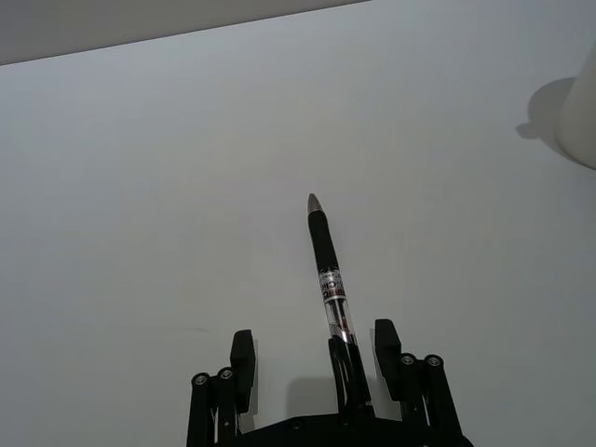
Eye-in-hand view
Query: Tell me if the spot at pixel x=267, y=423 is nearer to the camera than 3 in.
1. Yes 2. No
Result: 2.
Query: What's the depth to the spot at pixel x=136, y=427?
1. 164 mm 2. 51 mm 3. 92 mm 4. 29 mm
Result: 1.
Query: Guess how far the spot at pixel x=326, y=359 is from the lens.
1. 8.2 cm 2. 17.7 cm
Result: 2.
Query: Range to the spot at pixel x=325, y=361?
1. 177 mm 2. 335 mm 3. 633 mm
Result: 1.
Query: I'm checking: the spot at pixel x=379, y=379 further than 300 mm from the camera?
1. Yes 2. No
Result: 2.
